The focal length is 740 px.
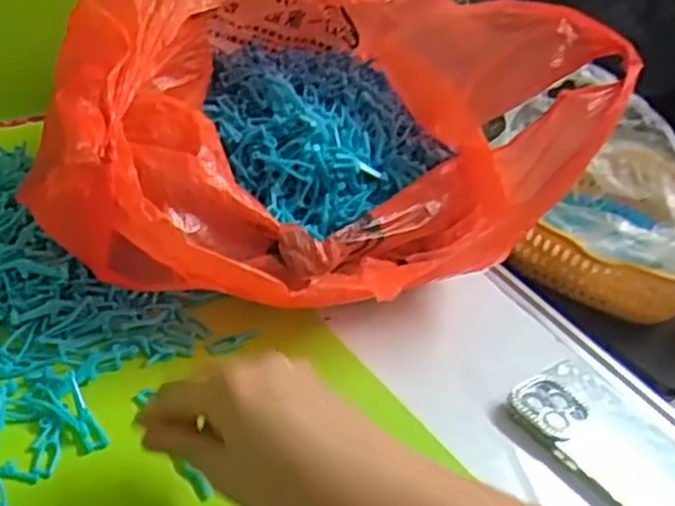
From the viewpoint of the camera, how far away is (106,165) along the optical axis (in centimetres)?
42.7

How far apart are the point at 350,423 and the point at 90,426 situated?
0.17 meters

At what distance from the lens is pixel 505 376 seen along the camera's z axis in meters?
0.53

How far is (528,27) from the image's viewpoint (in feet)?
1.96

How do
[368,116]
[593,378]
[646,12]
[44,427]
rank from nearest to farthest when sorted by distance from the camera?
1. [44,427]
2. [593,378]
3. [368,116]
4. [646,12]

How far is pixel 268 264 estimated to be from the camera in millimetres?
489

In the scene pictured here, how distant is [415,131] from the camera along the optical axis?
65.7 cm

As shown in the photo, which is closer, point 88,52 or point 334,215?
point 88,52

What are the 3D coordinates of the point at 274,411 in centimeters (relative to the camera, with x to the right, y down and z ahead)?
(-2.8, 7.0, 32.5)

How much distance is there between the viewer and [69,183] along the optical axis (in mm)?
437

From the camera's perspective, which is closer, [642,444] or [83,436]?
[83,436]

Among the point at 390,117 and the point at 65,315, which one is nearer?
the point at 65,315

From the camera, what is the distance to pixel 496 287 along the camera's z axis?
2.014ft

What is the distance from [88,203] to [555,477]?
330 millimetres

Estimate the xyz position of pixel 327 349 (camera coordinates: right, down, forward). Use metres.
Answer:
(-0.008, 0.066, 0.509)

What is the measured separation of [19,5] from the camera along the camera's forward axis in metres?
0.74

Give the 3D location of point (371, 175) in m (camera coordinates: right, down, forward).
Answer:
(0.025, -0.060, 0.604)

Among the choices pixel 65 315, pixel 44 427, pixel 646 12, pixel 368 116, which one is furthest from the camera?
pixel 646 12

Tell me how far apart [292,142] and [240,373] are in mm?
303

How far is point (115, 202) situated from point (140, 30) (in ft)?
0.38

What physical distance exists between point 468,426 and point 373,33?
351 millimetres

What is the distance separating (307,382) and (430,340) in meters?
0.22

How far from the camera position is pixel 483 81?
0.63 m
